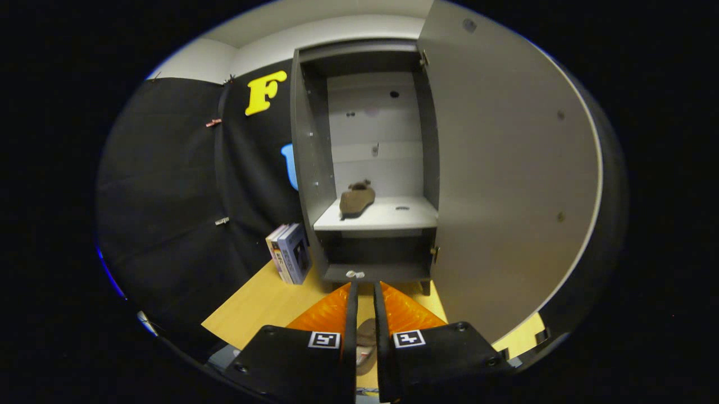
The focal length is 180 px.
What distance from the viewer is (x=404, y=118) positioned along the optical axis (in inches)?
23.94

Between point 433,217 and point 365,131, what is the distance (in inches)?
17.33

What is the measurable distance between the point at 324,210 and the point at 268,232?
65.7 cm

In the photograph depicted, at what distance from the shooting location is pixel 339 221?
0.52 metres

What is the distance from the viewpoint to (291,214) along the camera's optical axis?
1.00m

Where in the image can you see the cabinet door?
(505,168)

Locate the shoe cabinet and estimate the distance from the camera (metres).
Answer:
[306,157], 0.464 metres

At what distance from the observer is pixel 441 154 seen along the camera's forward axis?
1.293ft

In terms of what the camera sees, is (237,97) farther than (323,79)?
Yes

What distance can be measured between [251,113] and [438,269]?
124.0cm

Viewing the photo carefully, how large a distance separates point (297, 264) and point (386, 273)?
360 millimetres

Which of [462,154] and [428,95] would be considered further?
[428,95]

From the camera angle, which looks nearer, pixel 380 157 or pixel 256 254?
pixel 380 157

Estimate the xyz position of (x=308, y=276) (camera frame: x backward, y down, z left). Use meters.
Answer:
(-0.730, 0.336, 0.245)

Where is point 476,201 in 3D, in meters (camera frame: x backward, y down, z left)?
(-0.263, -0.014, -0.183)

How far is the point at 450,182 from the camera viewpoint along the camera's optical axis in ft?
1.20

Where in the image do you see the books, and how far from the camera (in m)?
(289, 252), 0.617 m

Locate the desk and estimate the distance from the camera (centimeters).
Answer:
(264, 303), 53.9 centimeters

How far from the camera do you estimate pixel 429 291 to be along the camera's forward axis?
21.26 inches

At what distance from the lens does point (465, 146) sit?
0.27 meters

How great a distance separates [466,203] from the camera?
0.974ft
